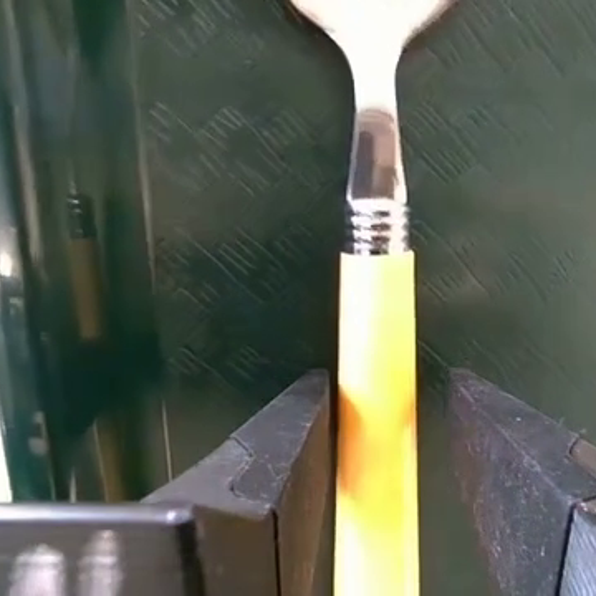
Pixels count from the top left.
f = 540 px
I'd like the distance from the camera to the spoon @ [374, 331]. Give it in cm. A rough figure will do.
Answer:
approximately 10 cm
